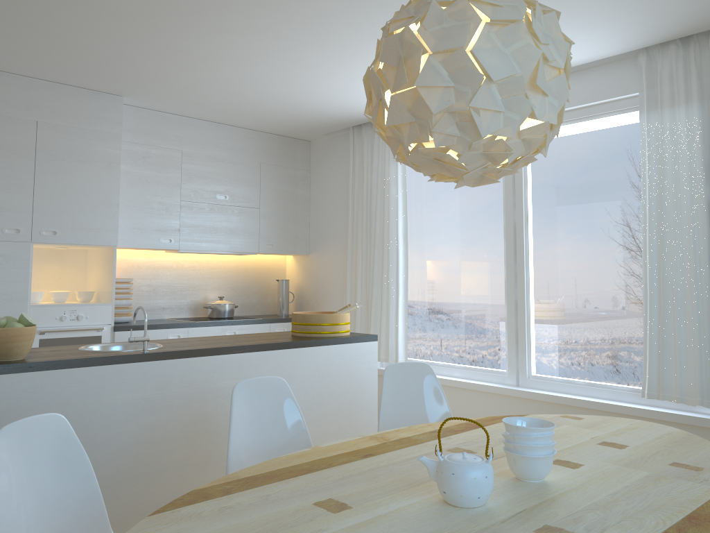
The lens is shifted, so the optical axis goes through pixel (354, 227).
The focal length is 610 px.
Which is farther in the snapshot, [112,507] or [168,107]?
[168,107]

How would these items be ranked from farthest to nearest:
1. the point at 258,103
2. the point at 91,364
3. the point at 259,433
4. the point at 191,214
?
1. the point at 191,214
2. the point at 258,103
3. the point at 91,364
4. the point at 259,433

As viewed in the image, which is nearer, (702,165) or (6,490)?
(6,490)

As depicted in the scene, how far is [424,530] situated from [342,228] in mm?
4451

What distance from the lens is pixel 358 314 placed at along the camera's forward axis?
541cm

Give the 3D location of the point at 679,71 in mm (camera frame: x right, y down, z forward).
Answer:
(1894, -910, 3586)

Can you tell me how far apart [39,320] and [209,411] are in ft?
6.17

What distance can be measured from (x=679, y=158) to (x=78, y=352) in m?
3.40

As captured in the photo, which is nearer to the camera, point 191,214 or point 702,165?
point 702,165

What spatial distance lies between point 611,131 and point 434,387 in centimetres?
218

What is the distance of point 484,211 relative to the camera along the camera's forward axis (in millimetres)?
4727

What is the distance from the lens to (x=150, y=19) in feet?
10.9

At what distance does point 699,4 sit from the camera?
3134mm

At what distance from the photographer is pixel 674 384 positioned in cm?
345

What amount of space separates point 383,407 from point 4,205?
9.74ft

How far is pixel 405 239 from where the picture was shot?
16.9ft

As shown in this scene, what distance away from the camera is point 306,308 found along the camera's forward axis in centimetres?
611

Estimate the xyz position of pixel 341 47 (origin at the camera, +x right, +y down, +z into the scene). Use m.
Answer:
(-0.08, -1.09, 3.73)

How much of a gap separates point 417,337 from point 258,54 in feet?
8.67

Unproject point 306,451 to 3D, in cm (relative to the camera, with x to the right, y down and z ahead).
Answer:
(-16, 74, 204)

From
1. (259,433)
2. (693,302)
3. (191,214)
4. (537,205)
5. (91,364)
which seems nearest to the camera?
(259,433)

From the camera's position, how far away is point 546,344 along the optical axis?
427cm

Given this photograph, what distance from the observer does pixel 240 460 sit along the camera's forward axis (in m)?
2.32
